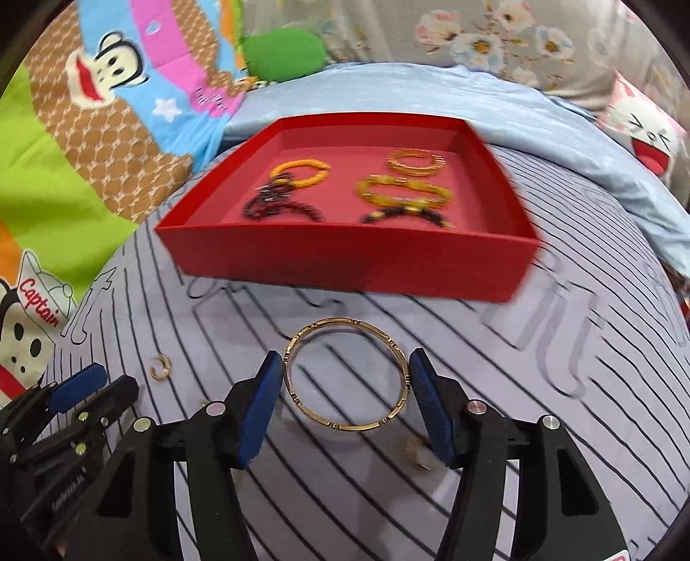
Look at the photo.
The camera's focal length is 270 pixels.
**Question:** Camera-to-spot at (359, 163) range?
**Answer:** The camera is 27.1 cm from the spot at (359, 163).

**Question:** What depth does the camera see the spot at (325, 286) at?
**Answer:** The spot at (325, 286) sits about 16.2 cm away.

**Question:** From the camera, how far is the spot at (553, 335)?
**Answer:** Maybe 12.7 cm.

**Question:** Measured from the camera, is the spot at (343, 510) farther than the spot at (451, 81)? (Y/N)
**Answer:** N

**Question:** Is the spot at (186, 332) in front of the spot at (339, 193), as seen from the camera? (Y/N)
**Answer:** Y

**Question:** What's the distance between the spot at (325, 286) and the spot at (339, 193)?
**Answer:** Somewhere around 11.3 cm.

